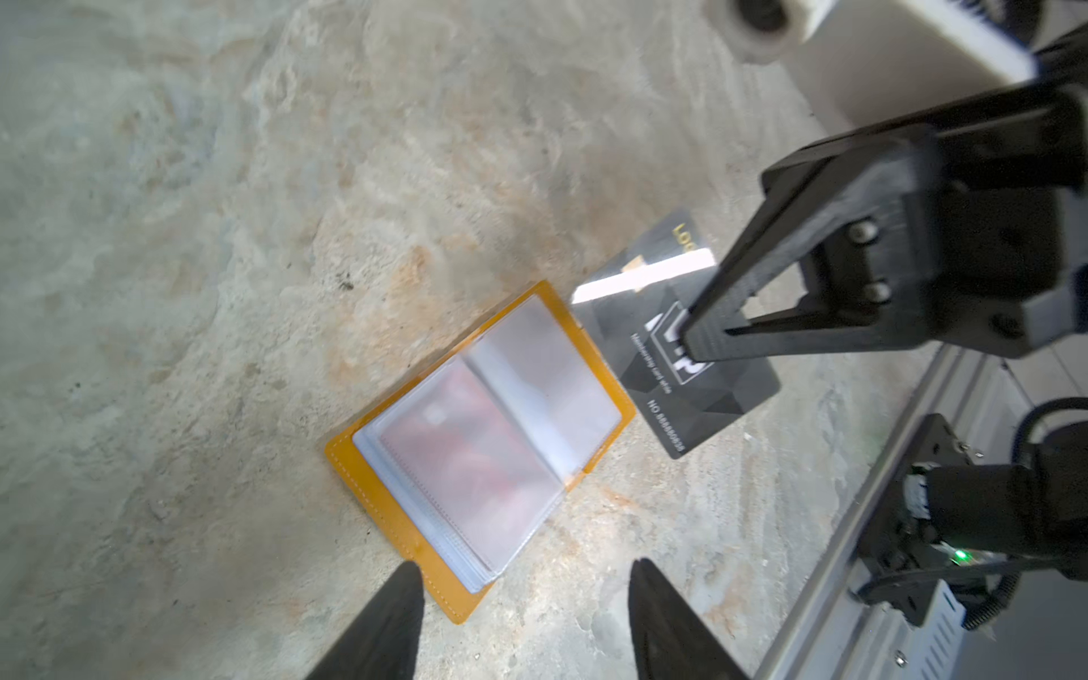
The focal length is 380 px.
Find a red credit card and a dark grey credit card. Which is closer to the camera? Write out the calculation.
Red credit card: at (472, 465), depth ~ 19.9 cm
Dark grey credit card: at (695, 407), depth ~ 16.2 cm
Comparison: 16.2 < 19.9
Closer: dark grey credit card
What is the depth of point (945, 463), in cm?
36.2
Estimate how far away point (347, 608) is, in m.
0.17
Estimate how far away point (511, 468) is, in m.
0.21
